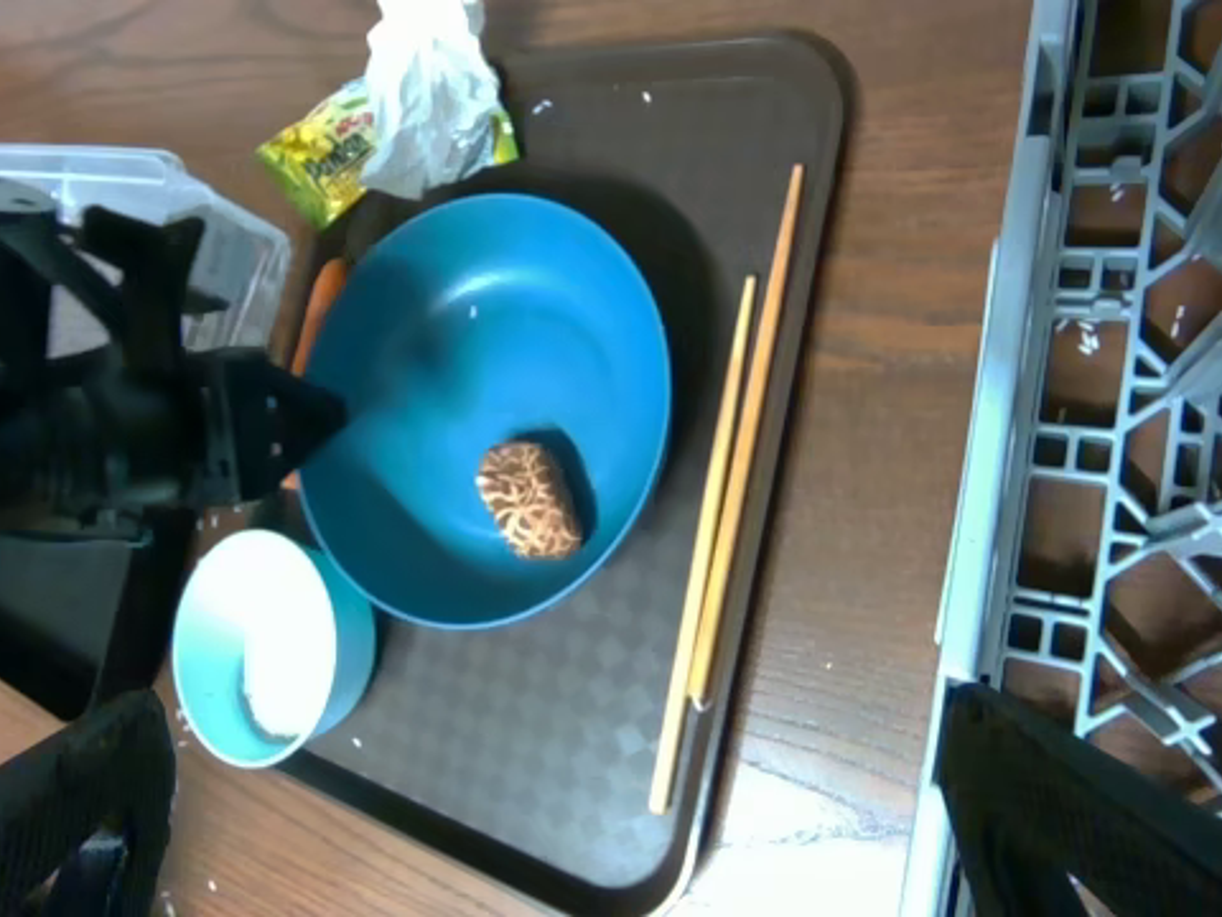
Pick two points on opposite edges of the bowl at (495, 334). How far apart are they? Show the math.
Physical span ≈ 20.7 cm
Edges: (477, 624), (498, 194)
Apparent span = √((498 − 477)² + (624 − 194)²) = 431 px
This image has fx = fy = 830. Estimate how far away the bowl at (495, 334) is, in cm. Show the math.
Distance from the camera = focal length × physical span / apparent span = 830 × 20.7 / 431 = 39.9 cm
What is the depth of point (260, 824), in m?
0.470
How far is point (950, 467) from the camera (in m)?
0.327
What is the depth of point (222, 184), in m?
0.567
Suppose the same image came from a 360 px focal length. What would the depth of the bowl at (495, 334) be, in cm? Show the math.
Distance from the camera = focal length × physical span / apparent span = 360 × 20.7 / 431 = 17.3 cm
